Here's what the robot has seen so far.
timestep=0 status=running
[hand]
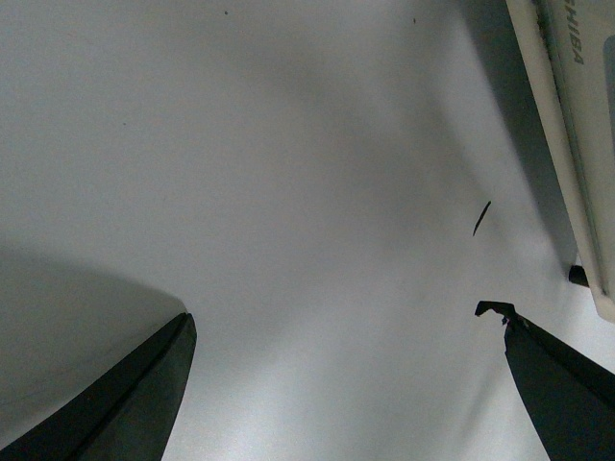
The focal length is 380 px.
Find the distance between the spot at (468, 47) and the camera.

164 mm

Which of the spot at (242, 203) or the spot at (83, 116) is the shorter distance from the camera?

The spot at (83, 116)

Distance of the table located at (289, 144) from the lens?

110 mm

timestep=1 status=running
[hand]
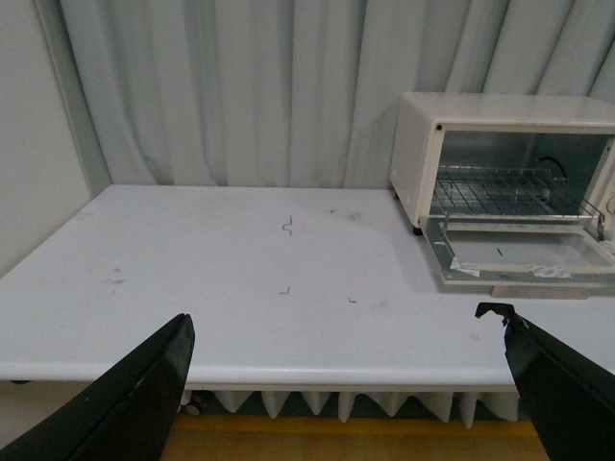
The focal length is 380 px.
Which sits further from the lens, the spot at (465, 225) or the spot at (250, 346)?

The spot at (465, 225)

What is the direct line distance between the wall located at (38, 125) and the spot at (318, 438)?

850 mm

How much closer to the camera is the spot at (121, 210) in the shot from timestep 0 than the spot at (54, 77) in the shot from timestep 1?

550 mm

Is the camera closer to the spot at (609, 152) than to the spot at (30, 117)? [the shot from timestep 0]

No

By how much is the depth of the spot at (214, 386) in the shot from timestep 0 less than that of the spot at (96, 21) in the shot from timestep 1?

525 mm

